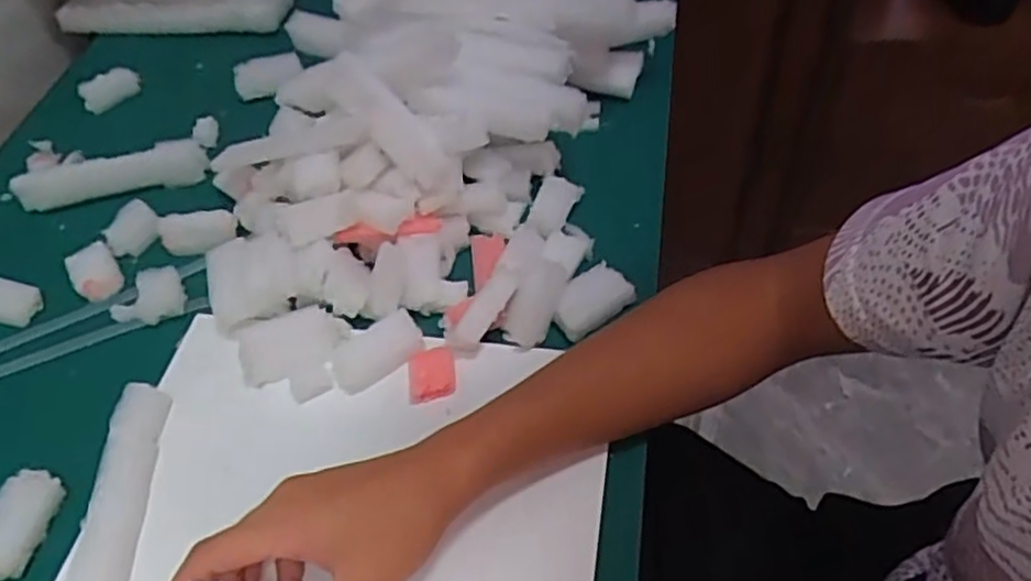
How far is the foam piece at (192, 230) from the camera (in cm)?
58.1
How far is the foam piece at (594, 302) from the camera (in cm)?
51.1
